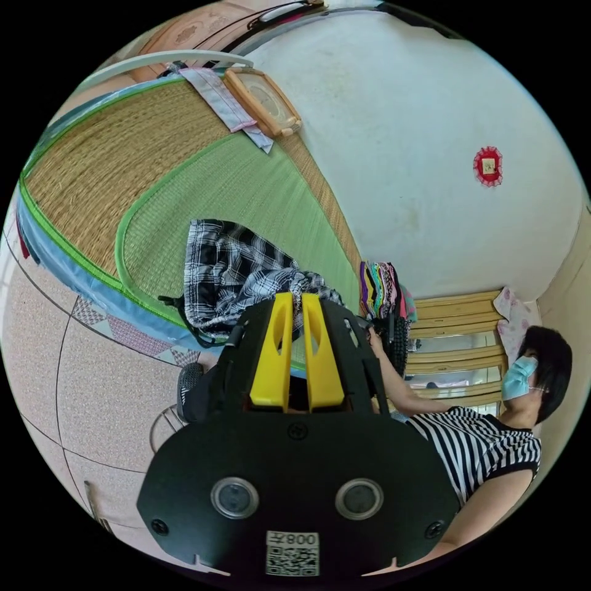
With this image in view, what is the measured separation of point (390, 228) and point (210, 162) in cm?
112.3

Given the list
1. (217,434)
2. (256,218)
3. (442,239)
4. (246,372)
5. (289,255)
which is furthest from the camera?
(442,239)

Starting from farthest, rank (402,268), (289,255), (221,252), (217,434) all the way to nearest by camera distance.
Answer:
(402,268), (289,255), (221,252), (217,434)

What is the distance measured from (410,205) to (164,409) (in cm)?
168.7

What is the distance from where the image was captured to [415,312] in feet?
4.420

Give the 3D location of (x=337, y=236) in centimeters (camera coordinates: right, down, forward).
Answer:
(21.1, -34.6, 89.7)

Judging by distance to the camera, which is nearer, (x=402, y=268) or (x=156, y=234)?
(x=156, y=234)

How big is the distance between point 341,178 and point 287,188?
0.491 metres

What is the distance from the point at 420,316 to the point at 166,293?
1.977 m

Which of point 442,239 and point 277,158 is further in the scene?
point 442,239

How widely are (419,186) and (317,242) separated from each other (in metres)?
0.722

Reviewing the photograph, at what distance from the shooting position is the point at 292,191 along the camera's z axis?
1.814ft

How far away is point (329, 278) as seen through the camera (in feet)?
2.424

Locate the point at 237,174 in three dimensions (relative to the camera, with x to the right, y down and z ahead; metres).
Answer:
(-0.151, -0.312, 0.349)

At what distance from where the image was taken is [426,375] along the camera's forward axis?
4.325 feet

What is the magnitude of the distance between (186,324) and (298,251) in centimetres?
41.0

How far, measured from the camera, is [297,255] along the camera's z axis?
0.543 meters

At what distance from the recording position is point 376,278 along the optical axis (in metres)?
1.169

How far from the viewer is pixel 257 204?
406mm

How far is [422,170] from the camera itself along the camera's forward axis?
61.6cm

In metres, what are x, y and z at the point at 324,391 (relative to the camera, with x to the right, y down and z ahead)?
(0.011, 0.037, 0.065)

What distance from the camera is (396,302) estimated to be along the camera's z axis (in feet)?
3.572

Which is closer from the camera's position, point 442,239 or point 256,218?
point 256,218
